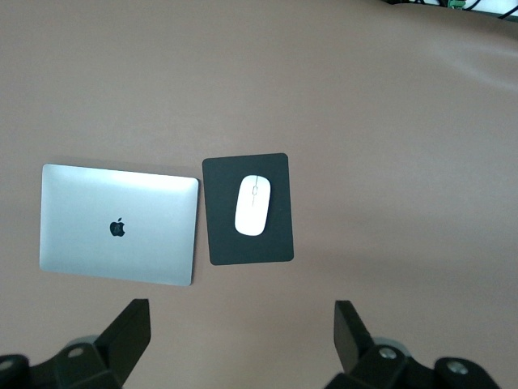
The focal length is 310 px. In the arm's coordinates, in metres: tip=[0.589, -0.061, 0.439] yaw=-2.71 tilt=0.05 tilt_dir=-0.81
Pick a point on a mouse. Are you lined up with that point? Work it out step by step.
Mouse: at (252, 205)
Where the gripper would land: (260, 220)
Error right in the image ≈ -0.013 m
Error up in the image ≈ 0.030 m
Image right, in the arm's axes = (cos(yaw), sin(yaw)) = (cos(-2.71), sin(-2.71)) = (-0.908, -0.418)
Image up, in the arm's axes = (-sin(yaw), cos(yaw)) = (0.418, -0.908)
Move = error right × image right + error up × image up = -0.013 × (-0.908, -0.418) + 0.030 × (0.418, -0.908) = (0.024, -0.022) m
New position = tip + move = (0.589, -0.061) + (0.024, -0.022) = (0.613, -0.083) m
Distance to move = √(0.024² + (-0.022)²) = 0.033 m
Lined up (within 0.02 m)? 0.033 ≥ 0.02, so no
